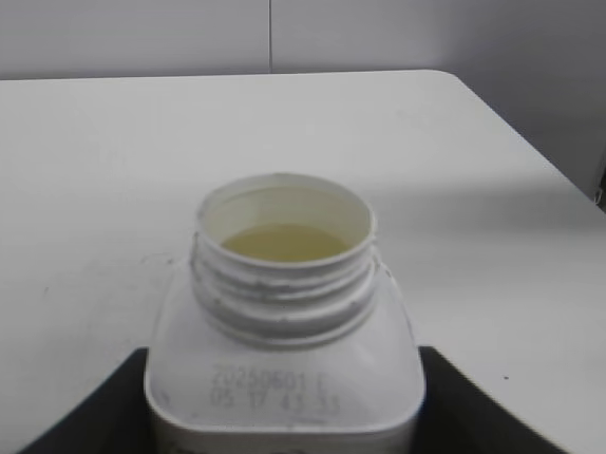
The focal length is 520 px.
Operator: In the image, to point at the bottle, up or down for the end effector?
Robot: up
